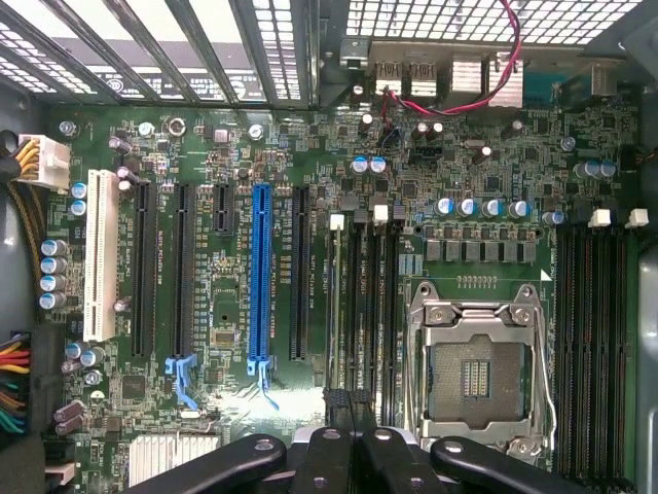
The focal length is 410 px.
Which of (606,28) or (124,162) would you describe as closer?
(606,28)

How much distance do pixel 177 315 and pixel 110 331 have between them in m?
0.035

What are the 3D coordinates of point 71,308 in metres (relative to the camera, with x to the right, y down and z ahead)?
(-0.137, 0.030, 0.214)

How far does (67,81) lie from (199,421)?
0.598 feet

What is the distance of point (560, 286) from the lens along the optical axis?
22.2cm

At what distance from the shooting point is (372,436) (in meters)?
0.101

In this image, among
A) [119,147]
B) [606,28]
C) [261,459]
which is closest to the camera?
[261,459]

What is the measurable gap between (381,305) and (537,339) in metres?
0.087

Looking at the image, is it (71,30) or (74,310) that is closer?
(71,30)

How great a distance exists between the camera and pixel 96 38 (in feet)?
0.500

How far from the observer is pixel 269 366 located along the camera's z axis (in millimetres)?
211

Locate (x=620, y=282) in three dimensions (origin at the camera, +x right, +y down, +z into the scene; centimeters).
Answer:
(16.0, 1.7, 21.9)

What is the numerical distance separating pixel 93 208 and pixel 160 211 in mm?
32

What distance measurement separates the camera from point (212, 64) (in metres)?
0.171

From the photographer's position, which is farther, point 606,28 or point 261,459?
point 606,28

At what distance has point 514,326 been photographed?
21.7 cm

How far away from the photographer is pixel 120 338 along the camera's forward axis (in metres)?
0.216

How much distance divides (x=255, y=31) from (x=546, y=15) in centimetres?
11.9

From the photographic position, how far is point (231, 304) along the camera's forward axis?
0.714ft

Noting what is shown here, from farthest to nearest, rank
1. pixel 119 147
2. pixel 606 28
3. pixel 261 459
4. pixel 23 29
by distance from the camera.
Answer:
1. pixel 119 147
2. pixel 606 28
3. pixel 23 29
4. pixel 261 459

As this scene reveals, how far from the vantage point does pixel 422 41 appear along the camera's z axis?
7.33 inches

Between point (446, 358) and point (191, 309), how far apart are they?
13.9 cm

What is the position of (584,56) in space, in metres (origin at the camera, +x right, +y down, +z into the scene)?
(0.124, -0.095, 0.194)
